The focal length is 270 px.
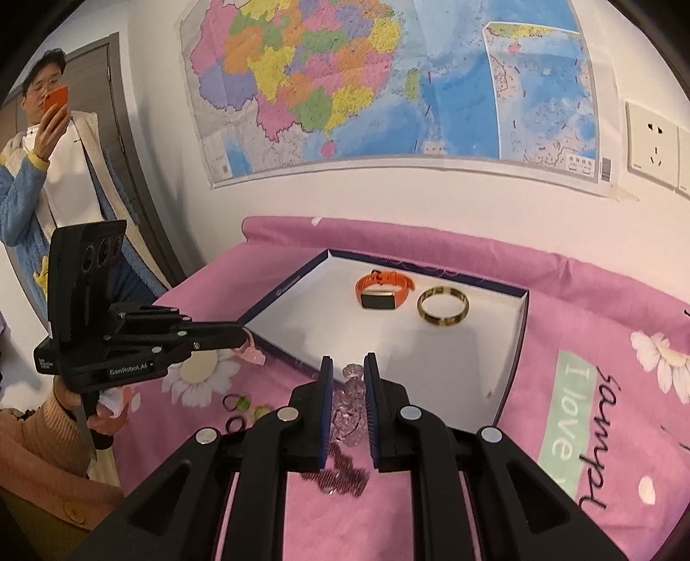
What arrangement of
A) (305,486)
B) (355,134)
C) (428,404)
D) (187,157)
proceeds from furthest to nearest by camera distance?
(187,157) > (355,134) > (428,404) > (305,486)

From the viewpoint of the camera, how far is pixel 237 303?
397 mm

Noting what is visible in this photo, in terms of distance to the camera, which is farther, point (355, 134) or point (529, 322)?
point (355, 134)

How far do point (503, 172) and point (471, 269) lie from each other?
0.14 metres

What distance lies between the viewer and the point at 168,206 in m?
1.11

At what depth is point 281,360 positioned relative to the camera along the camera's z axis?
28.4cm

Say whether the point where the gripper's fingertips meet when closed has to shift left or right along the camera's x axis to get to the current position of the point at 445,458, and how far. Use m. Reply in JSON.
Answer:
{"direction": "right", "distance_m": 0.025}

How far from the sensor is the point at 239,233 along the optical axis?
76.8 centimetres

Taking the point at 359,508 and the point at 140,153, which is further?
the point at 140,153

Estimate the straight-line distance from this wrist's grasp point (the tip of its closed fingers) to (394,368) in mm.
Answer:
132

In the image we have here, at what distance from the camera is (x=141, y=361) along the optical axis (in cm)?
12.2

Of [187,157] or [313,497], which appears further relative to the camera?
[187,157]

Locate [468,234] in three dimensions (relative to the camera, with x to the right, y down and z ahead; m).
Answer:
(0.177, -0.092, 0.346)

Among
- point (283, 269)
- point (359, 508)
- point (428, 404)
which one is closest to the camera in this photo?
point (359, 508)

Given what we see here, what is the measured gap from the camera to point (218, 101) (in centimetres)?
47.2

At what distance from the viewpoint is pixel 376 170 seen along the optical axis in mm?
379

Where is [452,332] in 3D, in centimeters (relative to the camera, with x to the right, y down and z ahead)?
(11.3, 3.6, 26.7)

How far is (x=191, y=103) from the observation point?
530 millimetres

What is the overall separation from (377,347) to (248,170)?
1.778ft

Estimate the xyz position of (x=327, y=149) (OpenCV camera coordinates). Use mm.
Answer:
(-33, -258, 406)

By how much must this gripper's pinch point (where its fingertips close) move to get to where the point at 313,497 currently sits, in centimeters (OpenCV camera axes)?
(-2.7, 11.8, 3.3)

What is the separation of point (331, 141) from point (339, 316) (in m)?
0.29

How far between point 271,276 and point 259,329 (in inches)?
5.17

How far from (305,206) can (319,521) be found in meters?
0.52

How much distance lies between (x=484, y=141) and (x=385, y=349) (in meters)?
0.28

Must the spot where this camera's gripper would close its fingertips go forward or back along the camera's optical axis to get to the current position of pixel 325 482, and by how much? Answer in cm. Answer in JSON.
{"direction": "forward", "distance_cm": 4.2}

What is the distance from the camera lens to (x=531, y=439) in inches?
6.07
